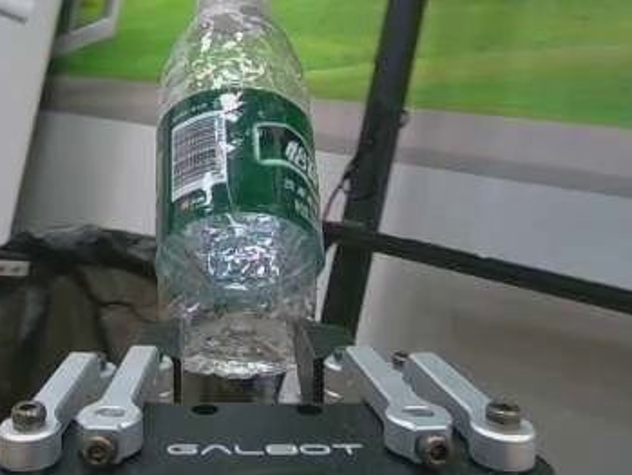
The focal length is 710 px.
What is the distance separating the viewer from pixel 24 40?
1134 mm

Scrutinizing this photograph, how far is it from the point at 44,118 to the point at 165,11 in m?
0.408

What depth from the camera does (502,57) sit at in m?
1.019

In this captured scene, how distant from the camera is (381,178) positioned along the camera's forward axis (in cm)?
95.5

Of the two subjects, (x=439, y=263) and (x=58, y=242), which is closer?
(x=58, y=242)

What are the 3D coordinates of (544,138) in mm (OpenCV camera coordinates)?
(297, -132, 984)

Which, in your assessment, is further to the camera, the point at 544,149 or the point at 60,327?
the point at 544,149

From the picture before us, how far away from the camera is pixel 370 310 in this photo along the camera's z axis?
43.14 inches

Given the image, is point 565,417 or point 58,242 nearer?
point 58,242

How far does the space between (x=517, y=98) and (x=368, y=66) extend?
0.777ft

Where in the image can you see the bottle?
[239, 174]

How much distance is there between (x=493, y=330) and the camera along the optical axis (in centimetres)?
100.1

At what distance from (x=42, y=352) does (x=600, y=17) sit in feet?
2.684

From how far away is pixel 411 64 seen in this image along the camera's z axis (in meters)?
0.957

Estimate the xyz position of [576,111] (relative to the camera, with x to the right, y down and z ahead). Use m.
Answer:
(0.332, -0.164, 0.964)

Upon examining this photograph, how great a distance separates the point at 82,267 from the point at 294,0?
33.59 inches

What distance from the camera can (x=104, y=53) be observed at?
1.460m

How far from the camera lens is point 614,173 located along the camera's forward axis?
0.938 metres
